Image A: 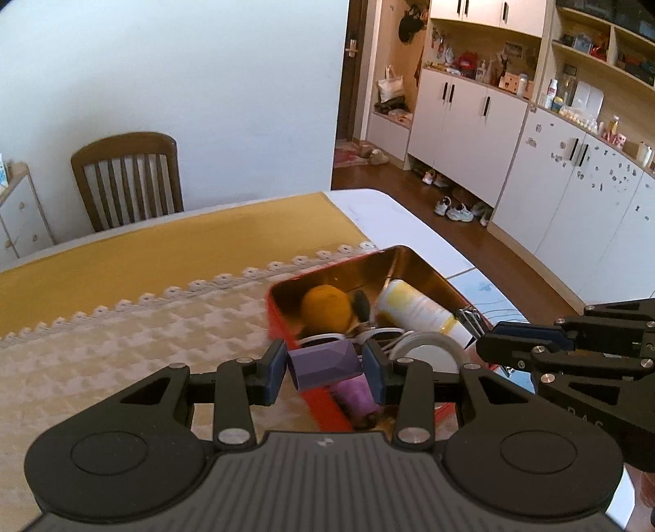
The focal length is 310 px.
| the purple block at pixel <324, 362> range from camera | 0.4 feet |
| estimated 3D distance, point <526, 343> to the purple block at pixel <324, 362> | 0.4 feet |
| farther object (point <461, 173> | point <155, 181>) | Point <461, 173> |
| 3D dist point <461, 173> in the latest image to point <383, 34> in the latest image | 5.2 feet |
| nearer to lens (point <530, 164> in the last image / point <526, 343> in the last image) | Point <526, 343> in the last image |
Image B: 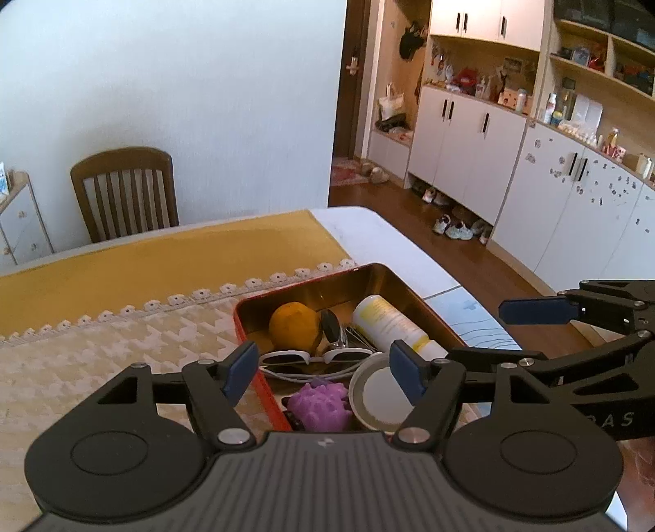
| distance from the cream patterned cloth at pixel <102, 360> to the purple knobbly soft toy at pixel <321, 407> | 0.8 feet |
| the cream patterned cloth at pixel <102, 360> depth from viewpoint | 0.9 feet |
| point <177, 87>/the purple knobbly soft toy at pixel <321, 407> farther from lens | Point <177, 87> |
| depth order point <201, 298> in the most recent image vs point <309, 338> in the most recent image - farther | Point <201, 298> in the most recent image |
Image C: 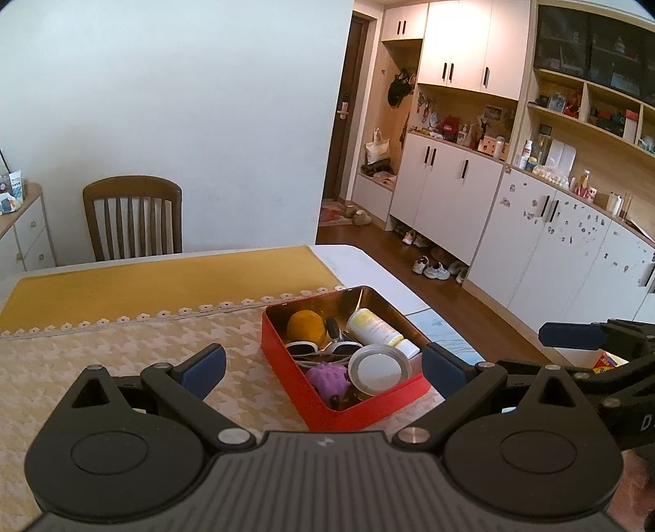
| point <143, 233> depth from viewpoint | 3.4 feet |
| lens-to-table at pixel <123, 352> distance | 1.1 feet |
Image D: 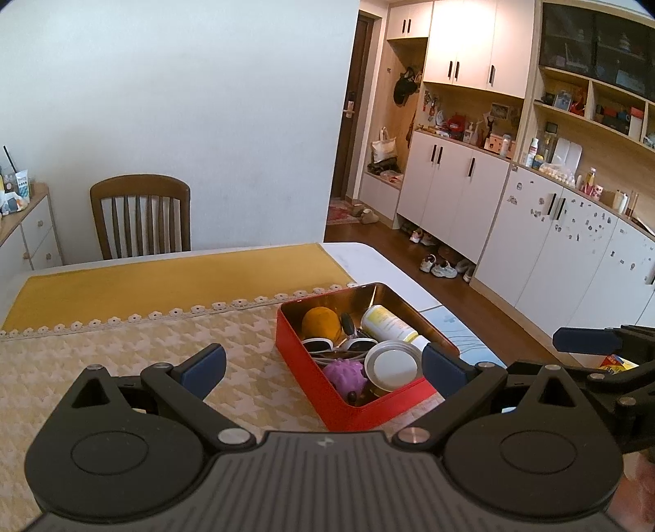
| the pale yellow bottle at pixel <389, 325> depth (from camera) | 1.3 feet |
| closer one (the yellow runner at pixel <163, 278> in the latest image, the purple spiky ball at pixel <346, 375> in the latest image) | The purple spiky ball |
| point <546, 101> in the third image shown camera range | 4.6 feet |
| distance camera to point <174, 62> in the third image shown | 2.7 feet |
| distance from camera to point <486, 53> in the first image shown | 5.5 feet |
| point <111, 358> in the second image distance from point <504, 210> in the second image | 6.9 feet |
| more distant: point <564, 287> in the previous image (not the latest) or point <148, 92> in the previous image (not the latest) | Point <564, 287> in the previous image (not the latest) |
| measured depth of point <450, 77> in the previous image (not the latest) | 6.0 feet |
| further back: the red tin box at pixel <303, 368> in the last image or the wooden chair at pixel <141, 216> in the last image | The wooden chair |
